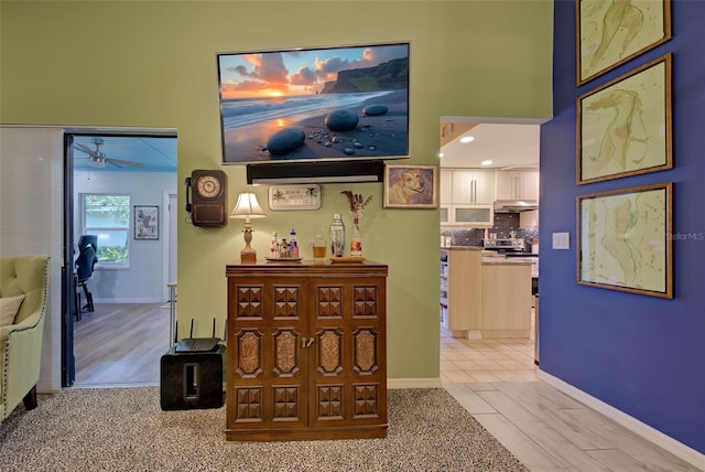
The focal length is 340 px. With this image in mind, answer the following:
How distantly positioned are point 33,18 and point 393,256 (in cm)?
330

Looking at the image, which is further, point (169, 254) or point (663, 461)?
point (169, 254)

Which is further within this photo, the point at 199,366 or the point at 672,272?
the point at 199,366

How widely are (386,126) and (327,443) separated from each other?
2.04 metres

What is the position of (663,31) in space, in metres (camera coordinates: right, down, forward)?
(1.77, -1.16, 1.93)

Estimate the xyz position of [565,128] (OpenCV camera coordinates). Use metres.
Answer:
(1.67, -0.84, 2.65)

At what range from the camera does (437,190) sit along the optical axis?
2.69 metres

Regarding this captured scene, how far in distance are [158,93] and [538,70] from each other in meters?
3.02

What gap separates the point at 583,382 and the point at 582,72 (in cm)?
226

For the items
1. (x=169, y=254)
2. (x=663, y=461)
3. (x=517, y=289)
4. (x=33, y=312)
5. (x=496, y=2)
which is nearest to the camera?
(x=663, y=461)

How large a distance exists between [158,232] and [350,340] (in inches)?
209

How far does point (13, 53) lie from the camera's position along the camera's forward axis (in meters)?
2.56

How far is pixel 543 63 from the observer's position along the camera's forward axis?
2750 millimetres

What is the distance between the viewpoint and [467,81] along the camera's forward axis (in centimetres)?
271

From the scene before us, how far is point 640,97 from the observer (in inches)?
81.1

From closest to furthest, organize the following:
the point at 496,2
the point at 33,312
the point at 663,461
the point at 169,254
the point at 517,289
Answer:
1. the point at 663,461
2. the point at 33,312
3. the point at 496,2
4. the point at 517,289
5. the point at 169,254

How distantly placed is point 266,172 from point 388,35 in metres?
1.45

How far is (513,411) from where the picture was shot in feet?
7.61

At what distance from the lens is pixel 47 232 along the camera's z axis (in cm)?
258

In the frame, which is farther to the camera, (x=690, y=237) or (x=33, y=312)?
(x=33, y=312)

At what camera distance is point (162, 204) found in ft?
19.6

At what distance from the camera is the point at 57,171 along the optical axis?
260 centimetres

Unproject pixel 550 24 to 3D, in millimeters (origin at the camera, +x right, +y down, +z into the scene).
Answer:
(1603, -1710, 2750)
